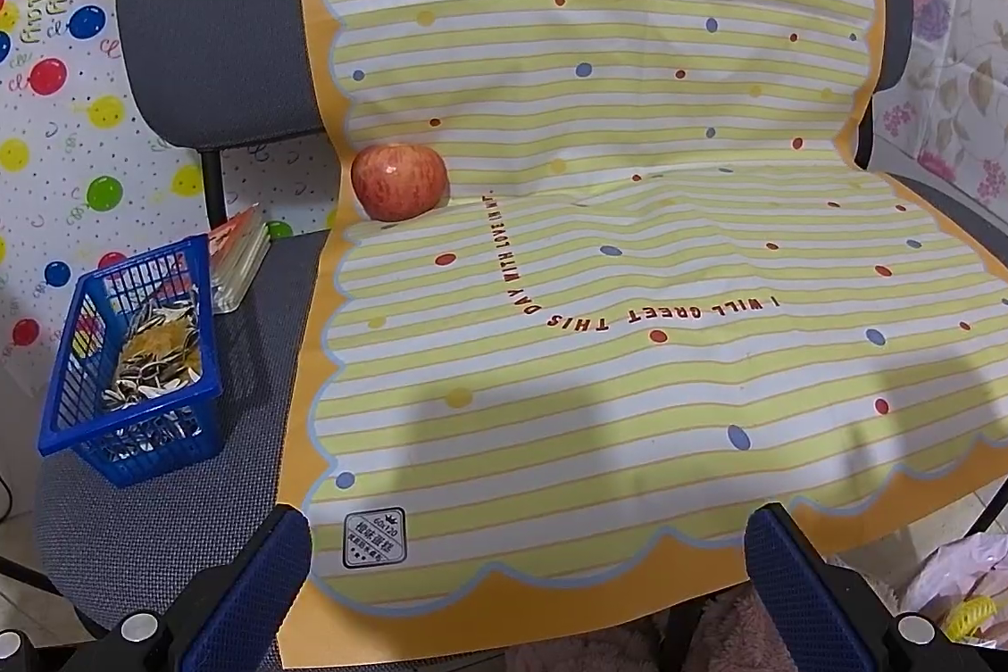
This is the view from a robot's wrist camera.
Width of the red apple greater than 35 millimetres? yes
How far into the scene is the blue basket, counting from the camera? 278 millimetres
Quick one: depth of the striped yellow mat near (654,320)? 305 millimetres
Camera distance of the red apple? 422 millimetres
